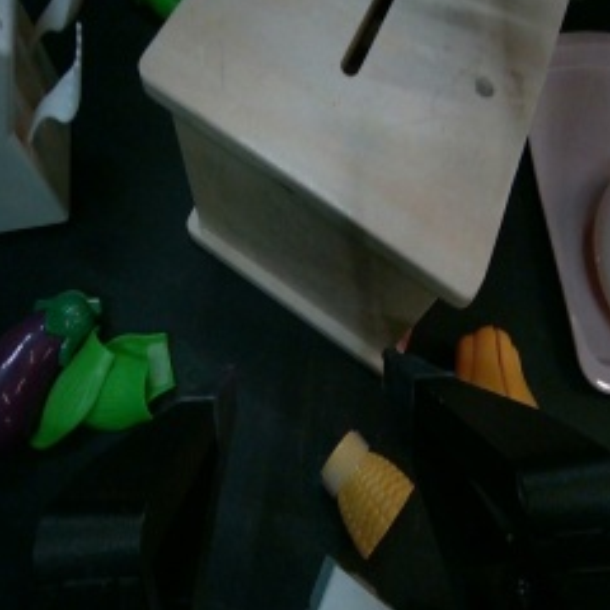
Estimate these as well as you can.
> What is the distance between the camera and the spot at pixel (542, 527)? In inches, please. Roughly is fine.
Its depth is about 3 inches.
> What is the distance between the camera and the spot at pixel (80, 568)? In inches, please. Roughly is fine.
Its depth is about 3 inches.
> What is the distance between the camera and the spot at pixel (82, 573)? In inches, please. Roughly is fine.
Its depth is about 3 inches.
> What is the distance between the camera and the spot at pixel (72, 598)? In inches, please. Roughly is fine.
Its depth is about 3 inches.
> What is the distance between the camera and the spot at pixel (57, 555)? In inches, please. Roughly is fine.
Its depth is about 3 inches.
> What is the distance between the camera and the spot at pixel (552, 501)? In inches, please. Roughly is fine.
Its depth is about 3 inches.
